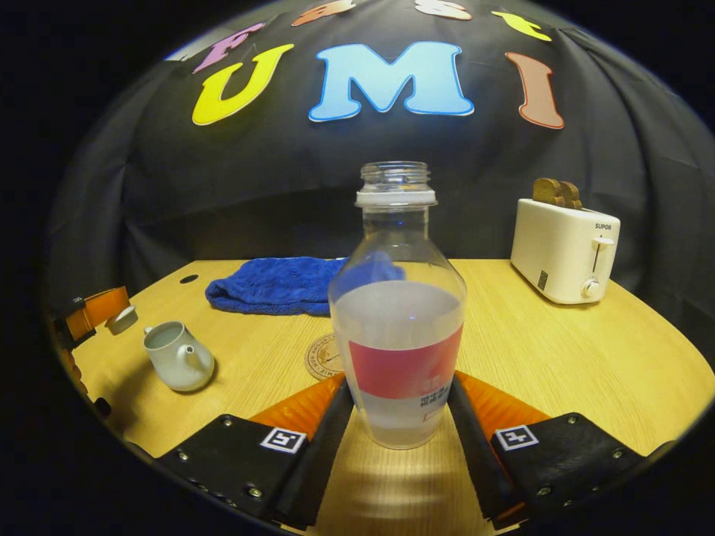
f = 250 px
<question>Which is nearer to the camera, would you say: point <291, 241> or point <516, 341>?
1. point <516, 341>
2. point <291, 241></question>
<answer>1. point <516, 341></answer>
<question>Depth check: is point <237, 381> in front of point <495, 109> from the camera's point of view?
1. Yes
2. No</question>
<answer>1. Yes</answer>
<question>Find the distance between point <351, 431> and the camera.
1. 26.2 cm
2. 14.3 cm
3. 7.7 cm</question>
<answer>2. 14.3 cm</answer>
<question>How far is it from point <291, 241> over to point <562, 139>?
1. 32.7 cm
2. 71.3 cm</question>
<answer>2. 71.3 cm</answer>
